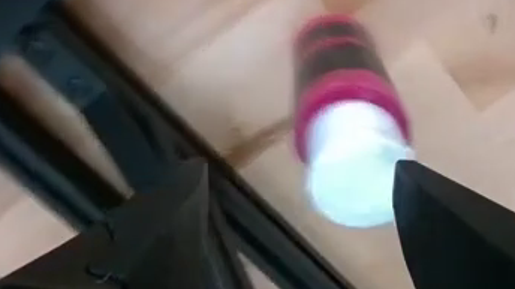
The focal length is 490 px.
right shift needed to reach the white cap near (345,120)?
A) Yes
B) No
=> A
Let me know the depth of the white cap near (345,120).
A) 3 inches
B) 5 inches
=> B
